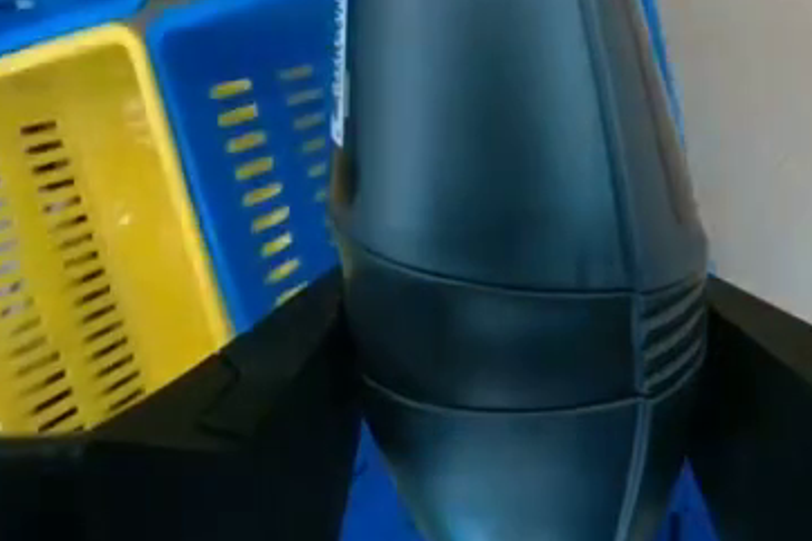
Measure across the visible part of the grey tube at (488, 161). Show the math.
True size ~ 3.8 cm
Edge pixels: (337, 161), (685, 161)
Size in pixels = 685 - 337 = 348 px
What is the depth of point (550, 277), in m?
0.072
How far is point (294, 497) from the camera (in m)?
0.068
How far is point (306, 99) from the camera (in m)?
0.191
